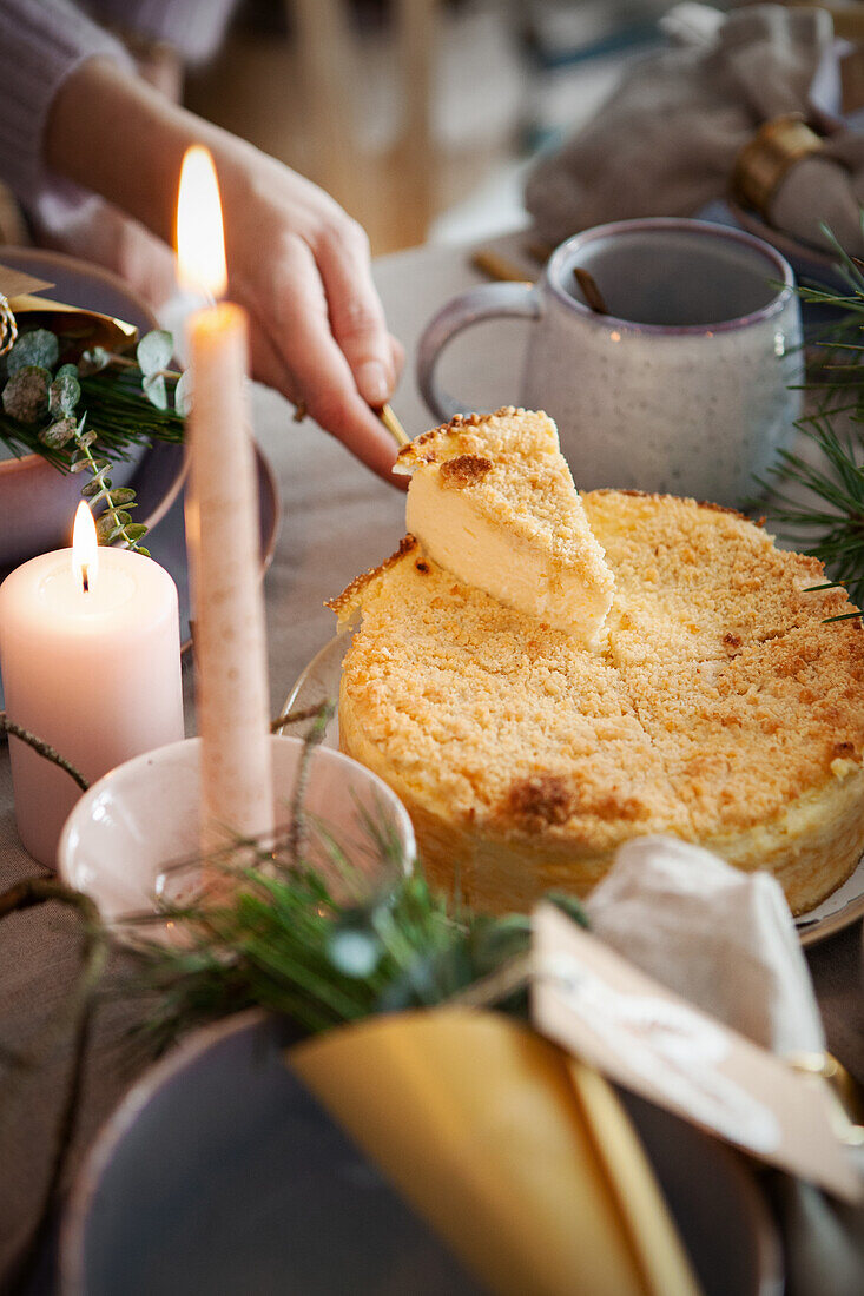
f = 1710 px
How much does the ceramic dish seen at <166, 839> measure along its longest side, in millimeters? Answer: 92 mm
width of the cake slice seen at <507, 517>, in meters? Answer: 0.050 m
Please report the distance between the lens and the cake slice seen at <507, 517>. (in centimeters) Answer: 53.5 cm
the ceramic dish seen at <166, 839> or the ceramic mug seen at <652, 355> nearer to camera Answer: The ceramic dish
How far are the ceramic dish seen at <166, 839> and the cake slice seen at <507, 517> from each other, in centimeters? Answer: 15.2 cm
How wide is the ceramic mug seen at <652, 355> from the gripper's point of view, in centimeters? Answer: 13.9 cm
